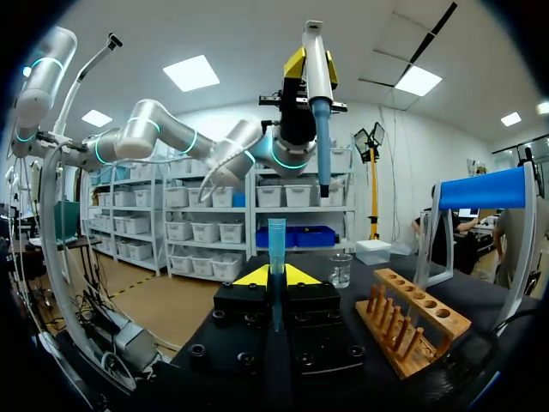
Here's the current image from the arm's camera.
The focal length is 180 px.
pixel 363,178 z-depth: 235.0 centimeters
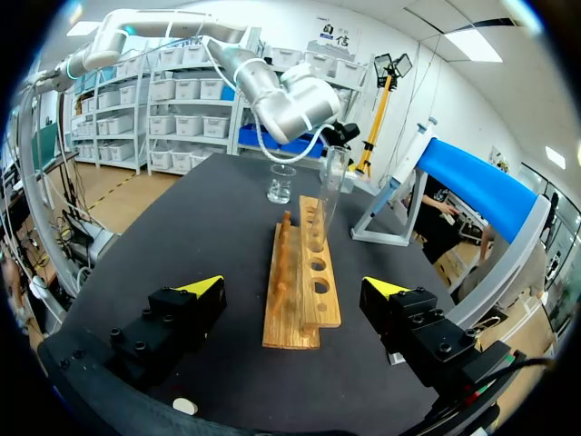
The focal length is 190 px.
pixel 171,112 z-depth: 197.6 centimeters
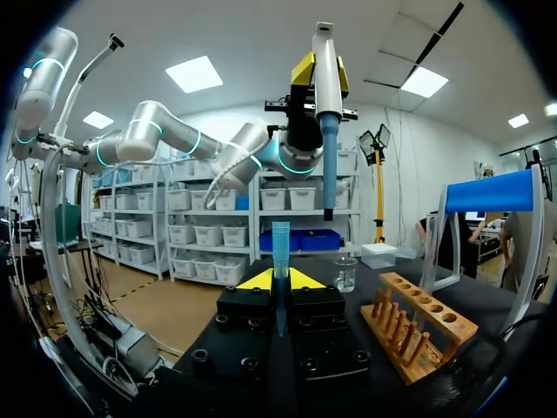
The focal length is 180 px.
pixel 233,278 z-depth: 191.5 centimeters
